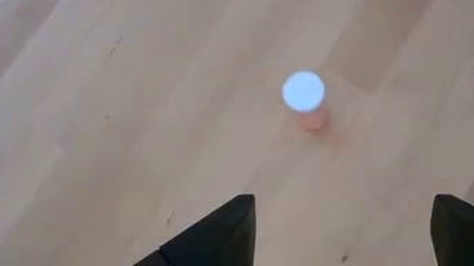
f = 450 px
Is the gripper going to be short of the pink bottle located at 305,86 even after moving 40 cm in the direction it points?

No.

